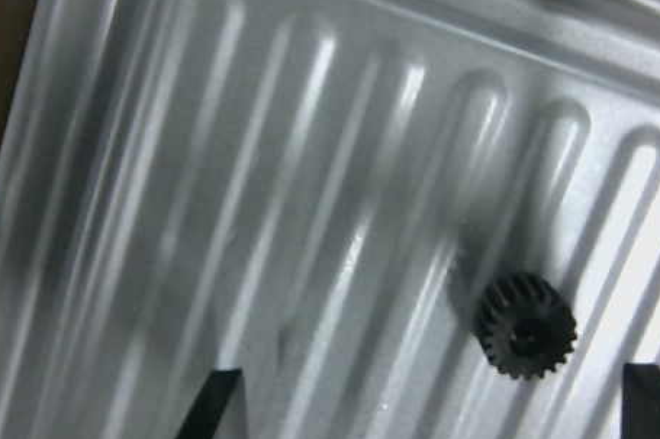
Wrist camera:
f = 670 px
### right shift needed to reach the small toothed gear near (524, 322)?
yes

